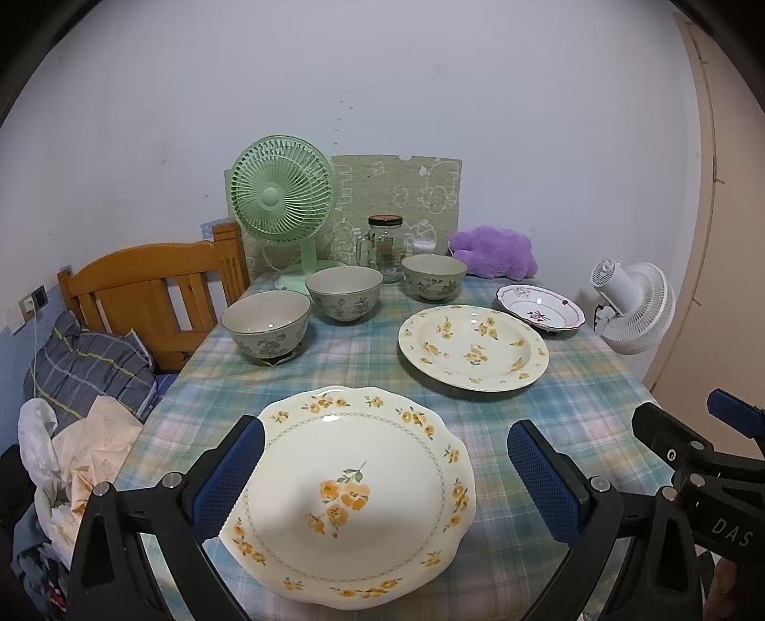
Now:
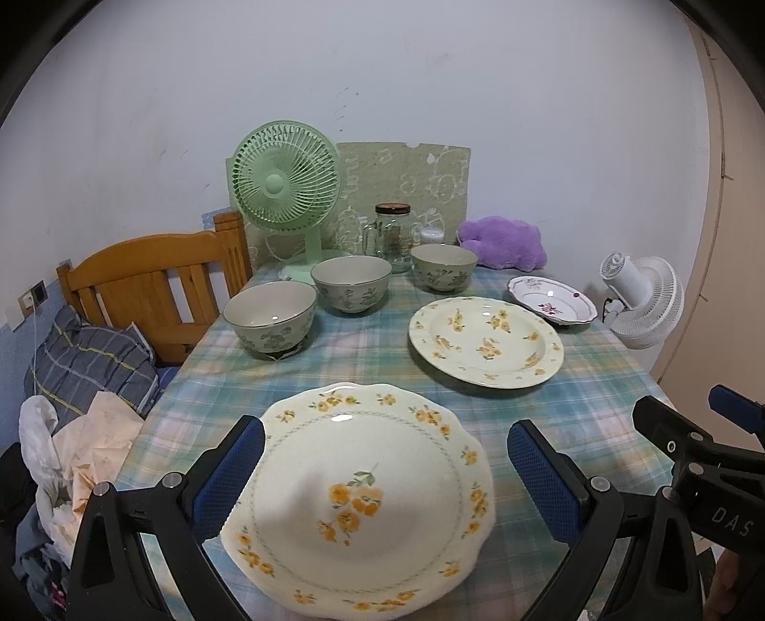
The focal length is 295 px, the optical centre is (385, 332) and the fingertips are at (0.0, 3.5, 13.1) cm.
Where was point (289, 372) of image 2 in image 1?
[284, 377]
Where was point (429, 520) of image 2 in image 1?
[413, 514]
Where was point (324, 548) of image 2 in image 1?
[313, 540]
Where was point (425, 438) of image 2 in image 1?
[410, 438]
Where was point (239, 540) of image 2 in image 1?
[234, 530]
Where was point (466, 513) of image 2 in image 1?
[448, 508]
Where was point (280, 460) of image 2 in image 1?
[273, 458]
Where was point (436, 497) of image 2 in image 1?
[420, 493]
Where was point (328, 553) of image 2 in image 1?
[316, 544]
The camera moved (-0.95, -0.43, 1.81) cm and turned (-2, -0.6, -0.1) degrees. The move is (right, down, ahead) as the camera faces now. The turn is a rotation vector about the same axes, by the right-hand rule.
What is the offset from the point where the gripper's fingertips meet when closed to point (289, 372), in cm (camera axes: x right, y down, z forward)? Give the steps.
In image 1: (284, 377)
Lens distortion: small
Without the rotation = (284, 377) rotated by (2, 0.6, 0.1) degrees = (288, 366)
Disparity in y = 366 - 372 = -6 px, too small to triangulate
Estimated depth ≈ 35.3 cm
Right of the camera ≈ -12.0 cm
Down from the camera ≈ 5.0 cm
From the fingertips = (right, down, depth) - fingertips = (-12.0, 5.0, 35.3) - (0.0, 3.5, 13.1) = (-12.0, 1.5, 22.2) cm
Would the fingertips close on that exact spot? no
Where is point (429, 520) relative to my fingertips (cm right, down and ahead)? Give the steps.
In image 1: (413, 514)
Lens distortion: too large to triangulate
Estimated depth ≈ 19.2 cm
Right of the camera ≈ 3.4 cm
Down from the camera ≈ 14.5 cm
From the fingertips = (right, down, depth) - fingertips = (3.4, 14.5, 19.2) - (0.0, 3.5, 13.1) = (3.4, 11.0, 6.1) cm
Would the fingertips close on that exact spot? no
